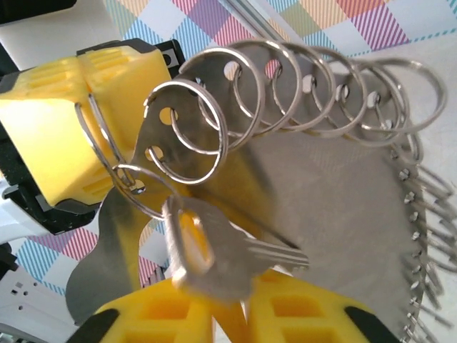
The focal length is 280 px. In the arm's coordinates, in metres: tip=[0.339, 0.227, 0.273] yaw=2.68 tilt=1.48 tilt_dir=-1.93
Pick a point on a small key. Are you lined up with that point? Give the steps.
Small key: pixel (248, 261)
Going straight down, the gripper lands at: (229, 278)
Error right in the image ≈ 0.017 m
Error up in the image ≈ -0.008 m, after correcting for the viewing angle (in raw pixels, the point is above the landing spot)
Image right, in the arm's axes = (cos(yaw), sin(yaw)) = (cos(2.68), sin(2.68)) = (-0.895, 0.445)
Image up, in the arm's axes = (-sin(yaw), cos(yaw)) = (-0.445, -0.895)
Move = error right · image right + error up · image up = 0.017 · (-0.895, 0.445) + (-0.008) · (-0.445, -0.895) = (-0.012, 0.015) m
Target = tip + move = (0.339, 0.227) + (-0.012, 0.015) = (0.327, 0.242) m
Distance to move = √((-0.012)² + 0.015²) = 0.019 m
Lined up (within 0.02 m)? 0.019 < 0.02, so yes
